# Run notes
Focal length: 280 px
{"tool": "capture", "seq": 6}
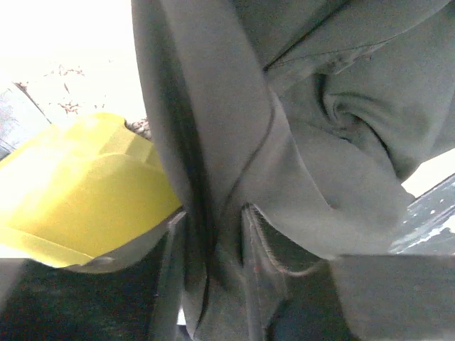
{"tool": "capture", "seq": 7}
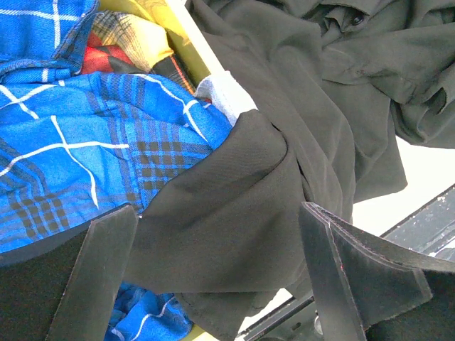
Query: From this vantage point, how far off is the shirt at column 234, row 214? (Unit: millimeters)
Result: 163
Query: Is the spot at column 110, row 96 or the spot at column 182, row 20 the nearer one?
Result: spot at column 182, row 20
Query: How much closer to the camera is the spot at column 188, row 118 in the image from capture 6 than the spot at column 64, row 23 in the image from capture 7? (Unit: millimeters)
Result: 47
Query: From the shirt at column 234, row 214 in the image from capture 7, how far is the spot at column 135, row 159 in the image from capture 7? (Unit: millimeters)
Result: 99
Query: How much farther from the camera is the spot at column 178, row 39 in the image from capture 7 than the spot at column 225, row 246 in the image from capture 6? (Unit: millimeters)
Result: 66
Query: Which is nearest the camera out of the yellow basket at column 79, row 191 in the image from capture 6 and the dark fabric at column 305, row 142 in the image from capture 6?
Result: yellow basket
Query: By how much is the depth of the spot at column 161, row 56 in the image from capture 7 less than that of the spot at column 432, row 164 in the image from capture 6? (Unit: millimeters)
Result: 63
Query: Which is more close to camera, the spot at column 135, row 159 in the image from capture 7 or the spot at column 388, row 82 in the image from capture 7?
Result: spot at column 135, row 159 in the image from capture 7
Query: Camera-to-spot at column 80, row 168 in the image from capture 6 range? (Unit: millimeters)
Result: 181
